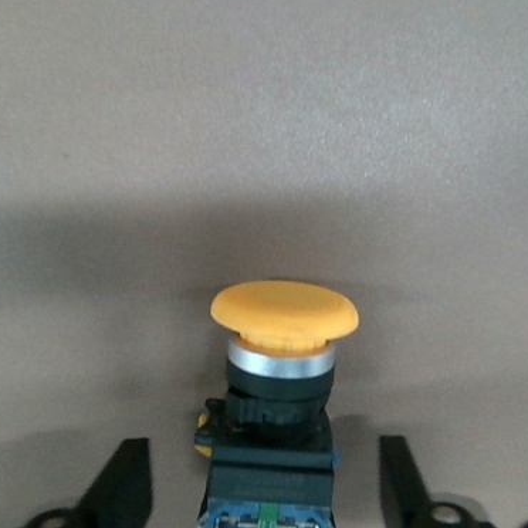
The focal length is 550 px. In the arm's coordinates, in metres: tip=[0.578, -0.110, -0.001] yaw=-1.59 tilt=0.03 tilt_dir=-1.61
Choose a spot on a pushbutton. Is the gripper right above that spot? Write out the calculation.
Pushbutton: pixel (276, 447)
Going straight down, the gripper lands at: (263, 459)
Error right in the image ≈ 0.004 m
Error up in the image ≈ 0.013 m
Image right, in the arm's axes = (cos(yaw), sin(yaw)) = (cos(-1.59), sin(-1.59)) = (-0.019, -1.000)
Image up, in the arm's axes = (-sin(yaw), cos(yaw)) = (1.000, -0.019)
Move = error right × image right + error up × image up = 0.004 × (-0.019, -1.000) + 0.013 × (1.000, -0.019) = (0.013, -0.004) m
New position = tip + move = (0.578, -0.110) + (0.013, -0.004) = (0.591, -0.114) m
Length of the move = √(0.013² + (-0.004)²) = 0.014 m
Lined up (within 0.02 m)? 0.014 < 0.02, so yes
